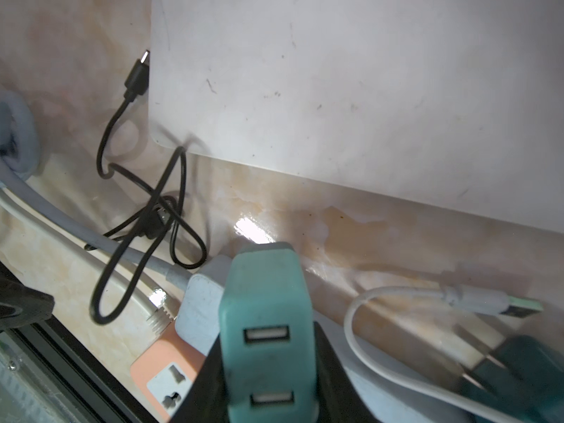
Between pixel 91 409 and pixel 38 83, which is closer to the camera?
pixel 38 83

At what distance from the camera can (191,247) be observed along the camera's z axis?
0.151 meters

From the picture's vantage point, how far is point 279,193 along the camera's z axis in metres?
0.130

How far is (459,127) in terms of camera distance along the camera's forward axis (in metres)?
0.093

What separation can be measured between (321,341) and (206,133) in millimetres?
100

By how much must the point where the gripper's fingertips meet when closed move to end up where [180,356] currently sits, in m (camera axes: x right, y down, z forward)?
(-0.053, 0.029, 0.038)

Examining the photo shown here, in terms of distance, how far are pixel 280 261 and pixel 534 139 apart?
99mm

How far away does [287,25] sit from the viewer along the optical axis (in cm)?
9.7

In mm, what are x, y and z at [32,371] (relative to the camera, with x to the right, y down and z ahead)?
(-252, 150, 228)

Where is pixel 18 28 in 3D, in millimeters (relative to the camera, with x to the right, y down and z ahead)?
(-179, -116, 147)

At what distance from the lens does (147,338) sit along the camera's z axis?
18.0 centimetres

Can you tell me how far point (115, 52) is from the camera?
13.3cm

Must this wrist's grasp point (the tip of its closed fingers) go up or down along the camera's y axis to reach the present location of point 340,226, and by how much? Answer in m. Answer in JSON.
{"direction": "up", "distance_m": 0.041}

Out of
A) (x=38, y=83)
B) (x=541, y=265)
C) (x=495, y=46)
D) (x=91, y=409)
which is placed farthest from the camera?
(x=91, y=409)

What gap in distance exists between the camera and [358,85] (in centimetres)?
9.7

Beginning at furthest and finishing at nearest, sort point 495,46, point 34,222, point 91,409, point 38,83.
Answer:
point 91,409 > point 34,222 > point 38,83 > point 495,46

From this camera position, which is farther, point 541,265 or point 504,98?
point 541,265

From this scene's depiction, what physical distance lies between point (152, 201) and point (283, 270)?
9.5 centimetres

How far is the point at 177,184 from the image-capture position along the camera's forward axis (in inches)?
5.63

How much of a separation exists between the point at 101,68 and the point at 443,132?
0.187 meters

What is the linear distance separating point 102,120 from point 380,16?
6.48 inches

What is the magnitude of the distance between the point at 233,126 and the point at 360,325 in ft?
0.394

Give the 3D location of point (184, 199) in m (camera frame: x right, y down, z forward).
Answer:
(-0.061, -0.007, 0.144)

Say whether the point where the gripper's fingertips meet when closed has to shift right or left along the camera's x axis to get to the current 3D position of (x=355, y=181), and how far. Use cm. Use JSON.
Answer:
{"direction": "right", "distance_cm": 3.7}

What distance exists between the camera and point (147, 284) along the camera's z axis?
0.545ft

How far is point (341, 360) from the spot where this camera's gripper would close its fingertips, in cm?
4.4

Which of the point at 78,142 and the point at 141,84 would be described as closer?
the point at 141,84
